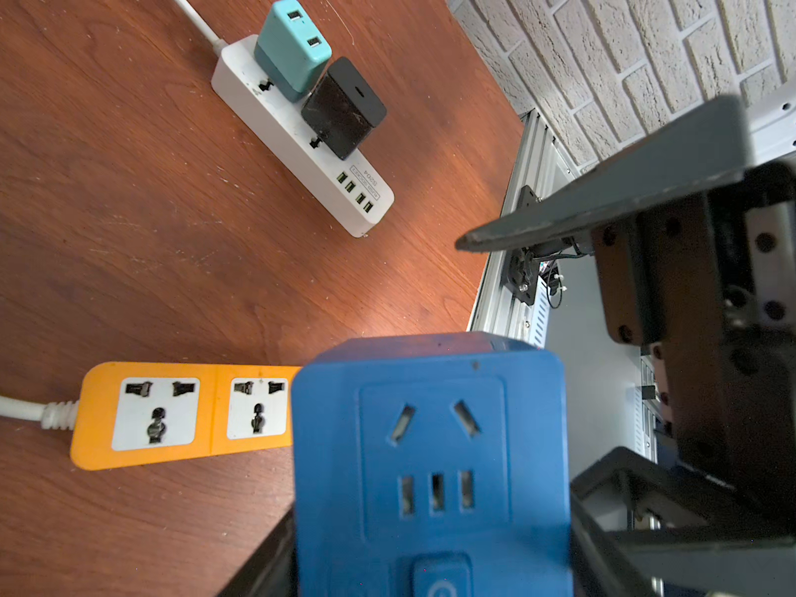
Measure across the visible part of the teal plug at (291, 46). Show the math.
Actual span ≈ 5.0 cm
Edge pixels: (262, 68), (317, 28)
Span in the image = √((317 − 262)² + (68 − 28)²) = 68 px
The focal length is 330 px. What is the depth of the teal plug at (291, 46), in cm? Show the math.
Depth = focal length × actual span ÷ span in the image = 330 × 5.0 ÷ 68 = 24.3 cm
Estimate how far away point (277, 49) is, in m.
0.241
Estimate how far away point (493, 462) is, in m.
0.071
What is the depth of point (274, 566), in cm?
6.3
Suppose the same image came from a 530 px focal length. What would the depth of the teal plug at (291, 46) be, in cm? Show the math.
Depth = focal length × actual span ÷ span in the image = 530 × 5.0 ÷ 68 = 39.0 cm
